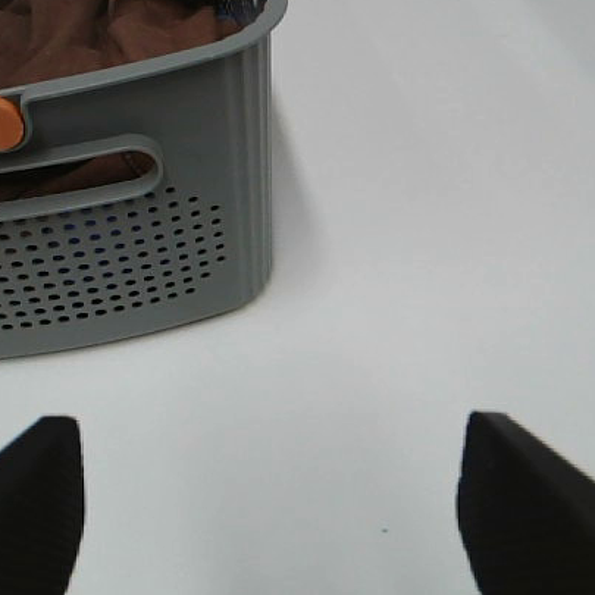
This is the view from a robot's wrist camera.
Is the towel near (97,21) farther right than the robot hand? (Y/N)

N

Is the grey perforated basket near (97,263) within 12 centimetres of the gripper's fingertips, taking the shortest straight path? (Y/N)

N

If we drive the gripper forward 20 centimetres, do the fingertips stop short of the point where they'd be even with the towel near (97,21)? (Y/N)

Y

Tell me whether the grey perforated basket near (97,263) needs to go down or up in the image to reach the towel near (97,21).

up

